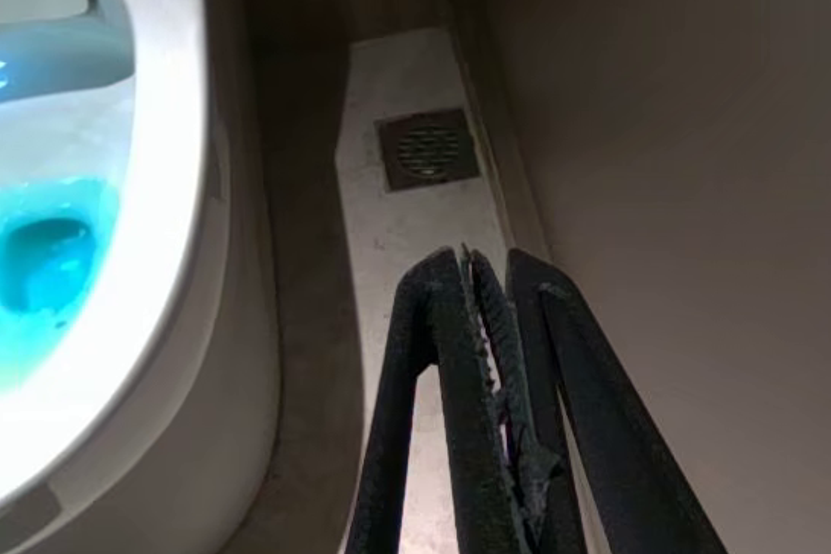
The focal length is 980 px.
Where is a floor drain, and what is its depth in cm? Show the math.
Pixel: (425, 140)
Endpoints: (383, 156), (470, 141)
Size in pixels = sqrt((470 - 383)^2 + (156 - 141)^2) = 88 px
True size ≈ 9.8 cm
Distance = focal length * true size / size in pixels = 980 * 9.8 / 88 = 109.1 cm
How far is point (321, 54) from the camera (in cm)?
117.6
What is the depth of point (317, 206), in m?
1.060
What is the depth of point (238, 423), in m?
0.764
